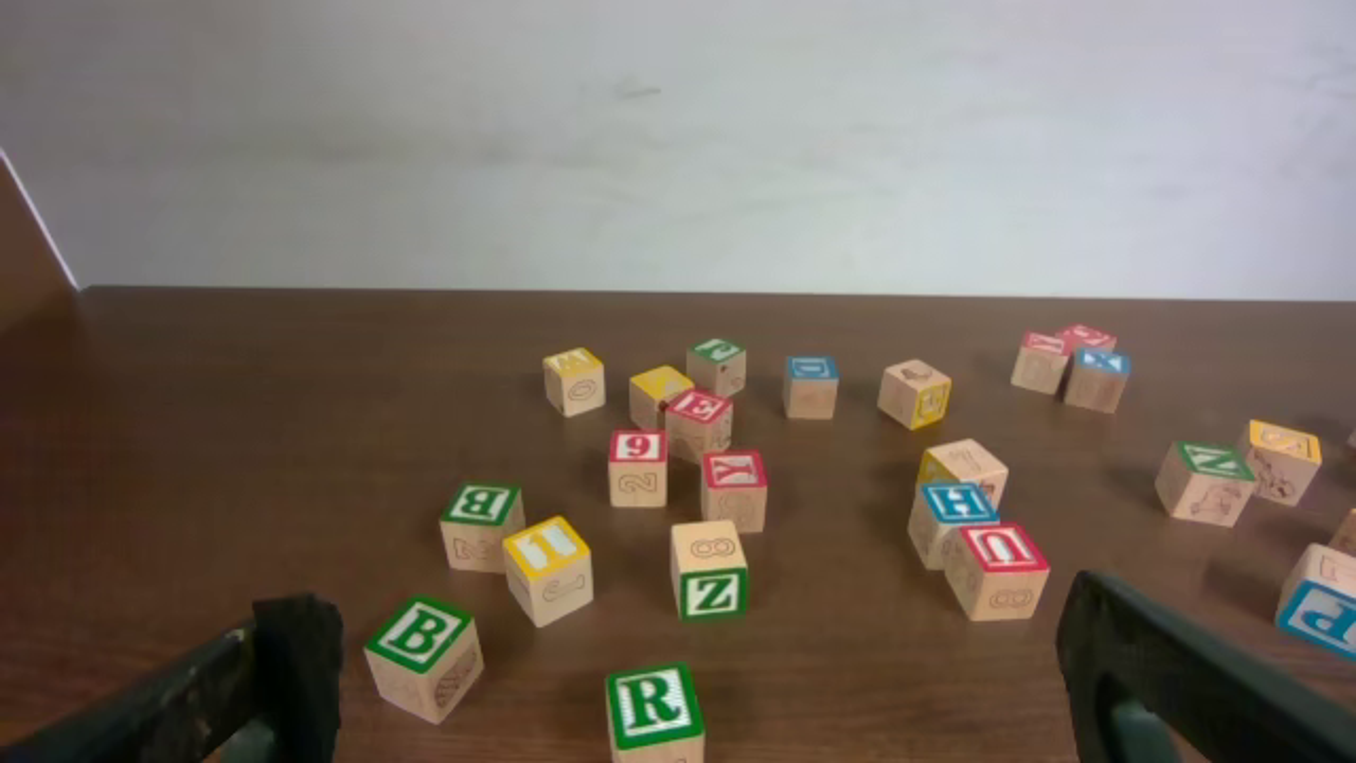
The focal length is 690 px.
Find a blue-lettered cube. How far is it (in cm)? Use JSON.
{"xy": [954, 507], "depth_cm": 33.0}
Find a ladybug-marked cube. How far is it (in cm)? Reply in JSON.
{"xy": [426, 664], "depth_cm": 24.8}
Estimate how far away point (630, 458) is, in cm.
36.1
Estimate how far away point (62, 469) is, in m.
0.396
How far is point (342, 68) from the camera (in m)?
0.538
